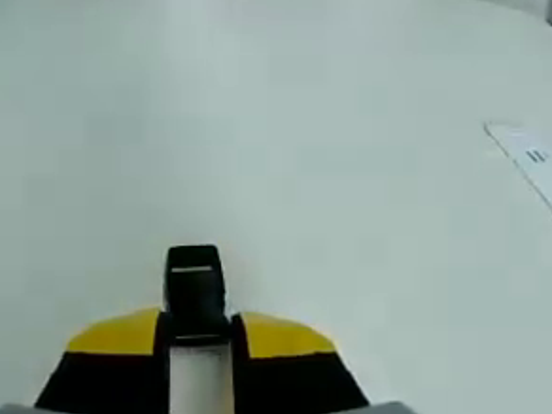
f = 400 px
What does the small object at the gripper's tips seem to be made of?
It looks like plastic, though it is too blurry to be certain.
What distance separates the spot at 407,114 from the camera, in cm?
28.0
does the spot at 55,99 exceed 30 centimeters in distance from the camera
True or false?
false
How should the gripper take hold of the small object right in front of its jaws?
Close the jaws gently on its sides.
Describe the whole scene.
A gripper with yellow and black fingers reaches in from the bottom over a wide, pale, mostly empty surface. A small black object sits at the finger tips. At the right edge, part of a flat white item with a couple of short dark marks is visible.
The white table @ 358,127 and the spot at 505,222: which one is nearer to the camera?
spot at 505,222
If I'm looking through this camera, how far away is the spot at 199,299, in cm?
14.0
